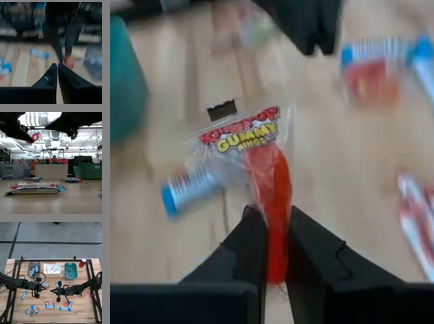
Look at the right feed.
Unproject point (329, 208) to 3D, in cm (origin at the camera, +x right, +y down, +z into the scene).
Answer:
(4.8, 4.0, 26.9)

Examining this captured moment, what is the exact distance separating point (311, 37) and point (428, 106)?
253mm

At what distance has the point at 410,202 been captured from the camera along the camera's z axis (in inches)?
10.01

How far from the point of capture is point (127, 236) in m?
0.283

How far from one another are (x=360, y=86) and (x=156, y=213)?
0.250m

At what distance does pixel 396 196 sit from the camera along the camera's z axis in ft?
0.872

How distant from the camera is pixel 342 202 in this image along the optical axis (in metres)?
0.270

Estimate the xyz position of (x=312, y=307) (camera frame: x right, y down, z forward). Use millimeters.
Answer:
(8, 31, 66)

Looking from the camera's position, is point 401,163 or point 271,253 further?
point 401,163

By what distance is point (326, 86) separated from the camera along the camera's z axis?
1.178 feet

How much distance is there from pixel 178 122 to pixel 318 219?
8.02 inches

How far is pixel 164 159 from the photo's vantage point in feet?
1.096

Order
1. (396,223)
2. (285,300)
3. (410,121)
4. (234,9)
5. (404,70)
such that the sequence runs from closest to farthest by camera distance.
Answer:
(285,300) < (396,223) < (410,121) < (404,70) < (234,9)

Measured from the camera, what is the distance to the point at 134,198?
0.310 m

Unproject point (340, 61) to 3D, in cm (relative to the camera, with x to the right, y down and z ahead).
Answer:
(8.0, -11.7, 37.5)

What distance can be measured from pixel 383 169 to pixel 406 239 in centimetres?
6.5

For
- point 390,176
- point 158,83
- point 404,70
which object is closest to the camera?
point 390,176

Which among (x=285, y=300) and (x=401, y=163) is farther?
(x=401, y=163)

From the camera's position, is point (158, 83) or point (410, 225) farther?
point (158, 83)

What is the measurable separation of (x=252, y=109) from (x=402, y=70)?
167 millimetres

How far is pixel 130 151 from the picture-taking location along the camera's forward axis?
35.0 cm

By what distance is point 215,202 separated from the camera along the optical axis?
0.953 ft

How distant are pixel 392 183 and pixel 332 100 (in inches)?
4.55
